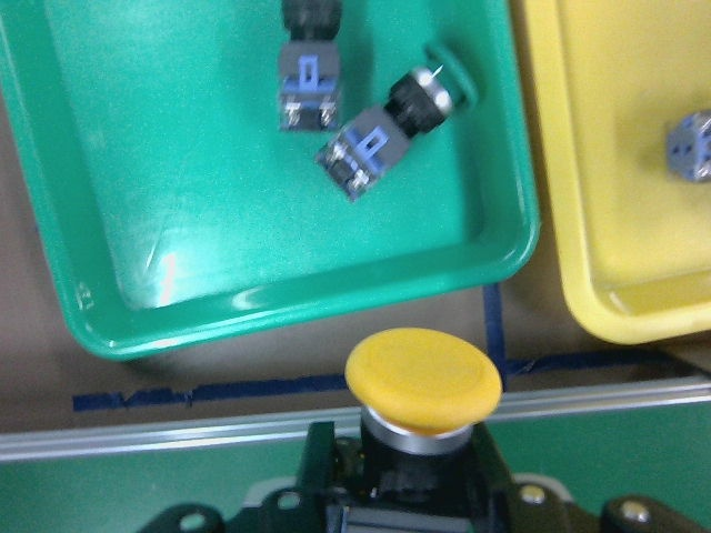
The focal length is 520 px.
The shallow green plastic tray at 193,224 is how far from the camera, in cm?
about 28.6 centimetres
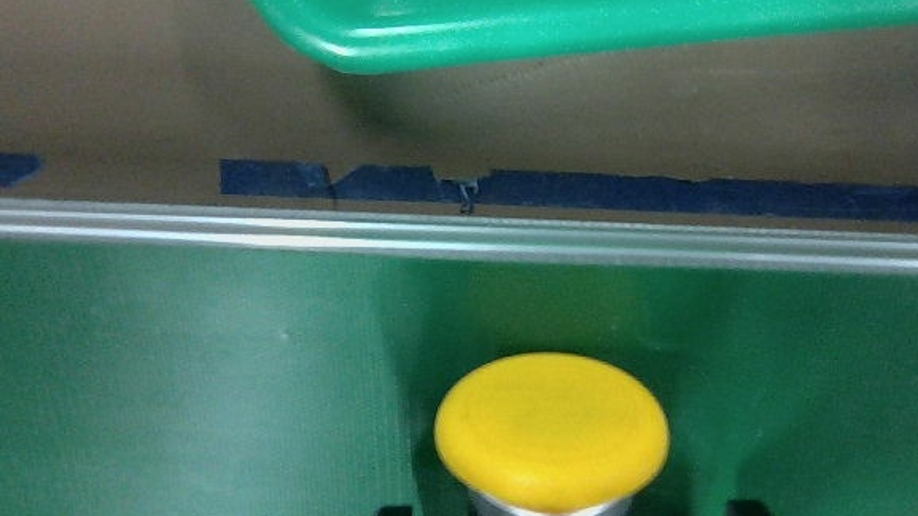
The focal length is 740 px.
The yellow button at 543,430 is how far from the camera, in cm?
about 12.5 centimetres
